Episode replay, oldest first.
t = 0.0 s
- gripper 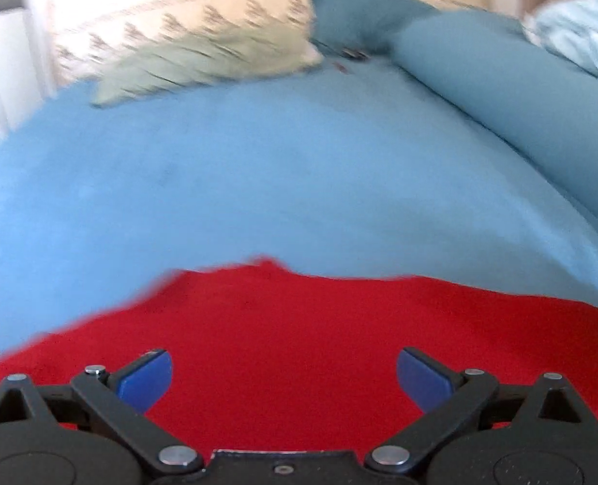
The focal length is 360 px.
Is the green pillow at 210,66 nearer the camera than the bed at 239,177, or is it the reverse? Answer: bed
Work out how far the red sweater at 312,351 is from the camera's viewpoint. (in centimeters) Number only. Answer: 25.3
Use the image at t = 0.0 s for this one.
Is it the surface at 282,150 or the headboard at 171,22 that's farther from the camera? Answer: headboard at 171,22
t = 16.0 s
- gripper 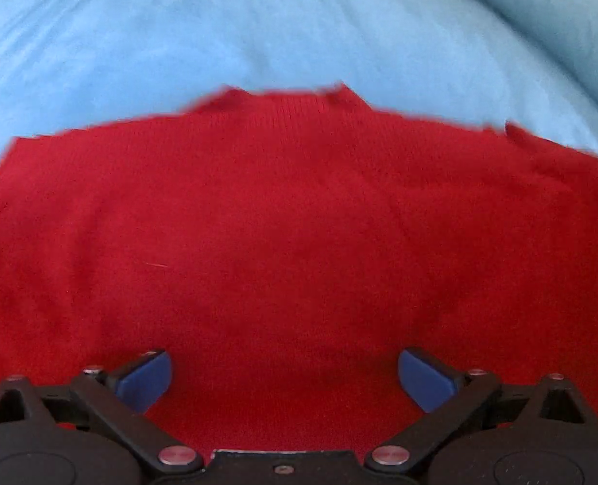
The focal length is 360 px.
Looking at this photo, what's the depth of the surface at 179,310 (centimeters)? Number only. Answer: 14.3
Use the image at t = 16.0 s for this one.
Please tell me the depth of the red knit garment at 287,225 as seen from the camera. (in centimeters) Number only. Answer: 16.9
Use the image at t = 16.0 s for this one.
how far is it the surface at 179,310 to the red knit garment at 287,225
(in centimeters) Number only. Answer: 6.3
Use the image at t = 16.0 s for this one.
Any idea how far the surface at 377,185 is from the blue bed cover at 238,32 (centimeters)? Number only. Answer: 22.4
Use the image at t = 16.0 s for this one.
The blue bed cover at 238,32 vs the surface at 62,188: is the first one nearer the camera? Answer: no
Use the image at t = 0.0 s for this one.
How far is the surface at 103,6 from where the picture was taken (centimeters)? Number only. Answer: 97.3
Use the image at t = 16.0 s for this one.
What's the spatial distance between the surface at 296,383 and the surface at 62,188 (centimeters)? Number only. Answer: 16.2
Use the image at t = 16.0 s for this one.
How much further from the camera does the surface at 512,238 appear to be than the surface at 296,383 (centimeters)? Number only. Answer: 5.0
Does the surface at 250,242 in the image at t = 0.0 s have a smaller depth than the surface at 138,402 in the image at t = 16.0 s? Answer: no
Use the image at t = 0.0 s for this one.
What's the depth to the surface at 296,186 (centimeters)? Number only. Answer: 44.1
